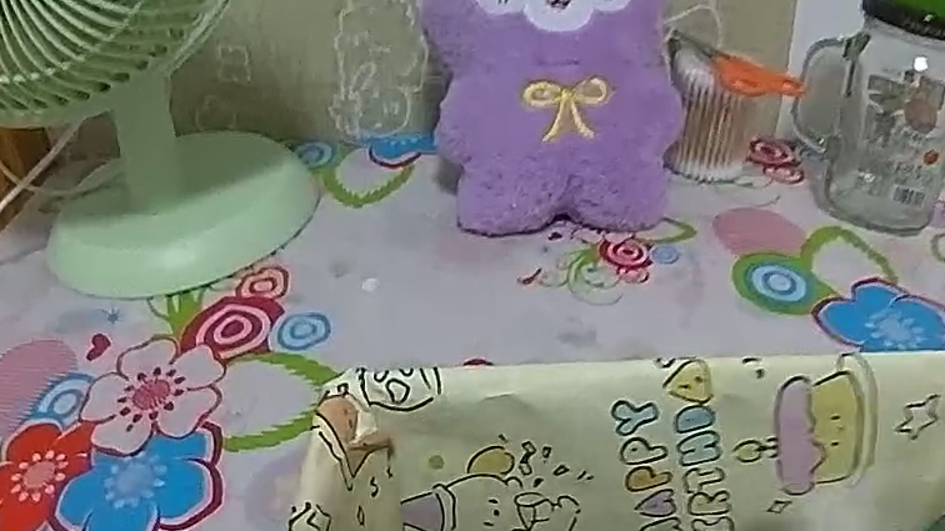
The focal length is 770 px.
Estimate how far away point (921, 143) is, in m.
0.398
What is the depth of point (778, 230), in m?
0.433
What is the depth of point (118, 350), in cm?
33.6
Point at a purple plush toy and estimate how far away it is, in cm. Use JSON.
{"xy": [560, 116], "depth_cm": 38.9}
